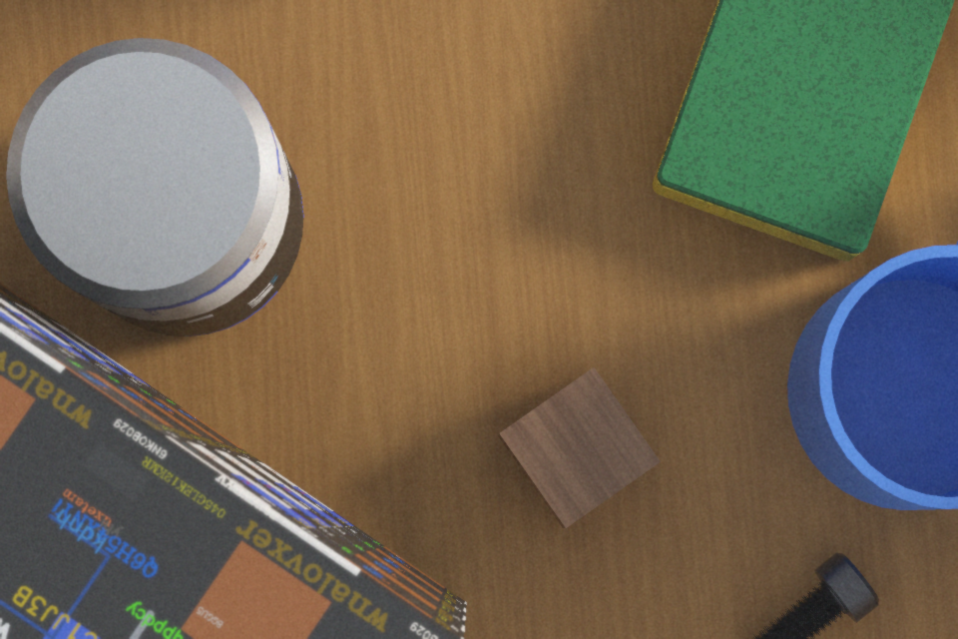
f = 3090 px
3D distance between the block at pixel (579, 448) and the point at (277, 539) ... 25.8 cm
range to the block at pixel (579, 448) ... 83.3 cm
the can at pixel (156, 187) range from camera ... 74.6 cm
